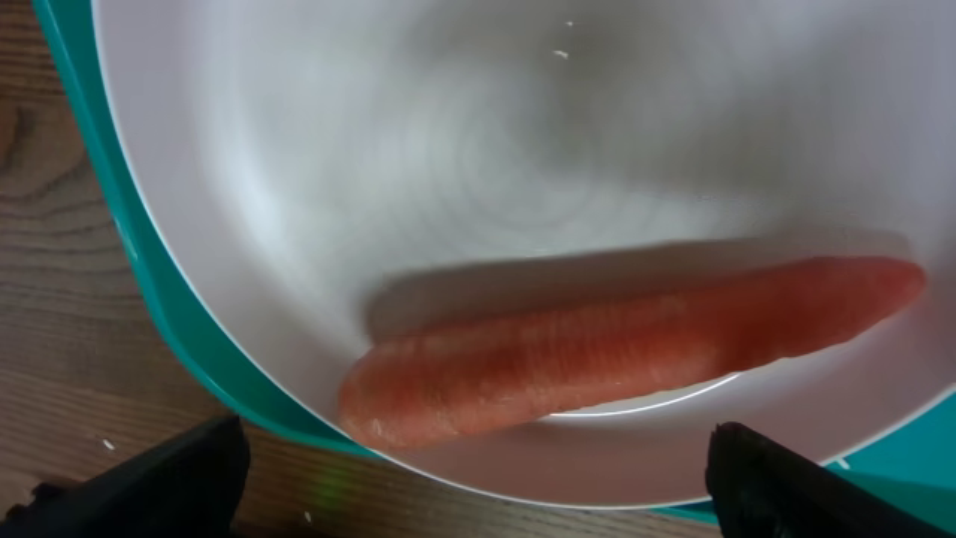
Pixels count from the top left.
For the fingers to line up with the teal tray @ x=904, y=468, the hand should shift 11.3 cm to the right.
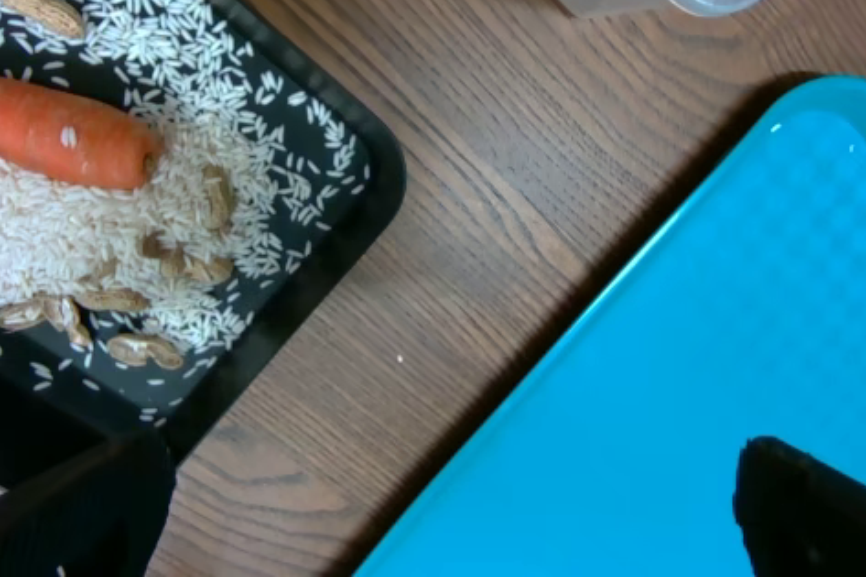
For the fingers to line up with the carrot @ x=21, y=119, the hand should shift 14.4 cm to the left.
